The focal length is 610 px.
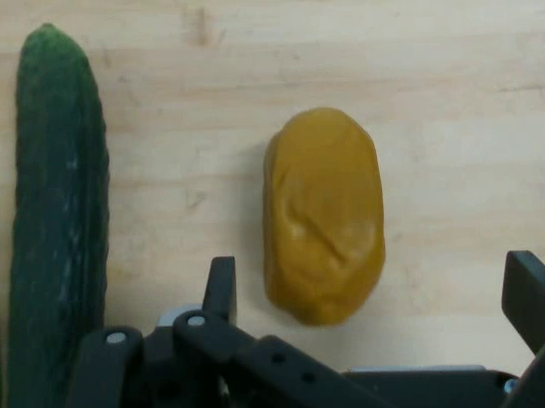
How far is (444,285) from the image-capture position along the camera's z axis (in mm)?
283

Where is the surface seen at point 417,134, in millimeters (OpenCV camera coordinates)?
(73, -35, 307)

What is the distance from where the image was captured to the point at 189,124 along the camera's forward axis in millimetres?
309

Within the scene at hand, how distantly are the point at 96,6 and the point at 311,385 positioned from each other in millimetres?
285

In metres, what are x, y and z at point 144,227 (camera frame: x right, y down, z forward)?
(-0.062, 0.011, 0.292)

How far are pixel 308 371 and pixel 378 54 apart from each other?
0.244 metres

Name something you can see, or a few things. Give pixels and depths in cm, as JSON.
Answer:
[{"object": "dark green cucumber", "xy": [58, 224], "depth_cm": 25.2}, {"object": "mustard-yellow potato", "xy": [326, 215], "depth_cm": 23.6}]

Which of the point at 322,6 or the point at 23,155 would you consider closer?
the point at 23,155

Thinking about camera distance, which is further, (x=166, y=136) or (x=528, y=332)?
(x=166, y=136)

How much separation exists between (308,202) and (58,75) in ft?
0.429

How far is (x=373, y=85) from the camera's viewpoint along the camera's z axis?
0.316 meters

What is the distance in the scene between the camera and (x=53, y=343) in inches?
9.30

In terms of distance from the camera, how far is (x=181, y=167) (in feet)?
0.990

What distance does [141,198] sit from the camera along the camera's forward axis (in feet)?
0.973

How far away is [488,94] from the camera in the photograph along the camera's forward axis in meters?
0.314

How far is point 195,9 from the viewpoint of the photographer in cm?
33.1

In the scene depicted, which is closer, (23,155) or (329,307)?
(329,307)

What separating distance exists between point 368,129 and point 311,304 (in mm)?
109
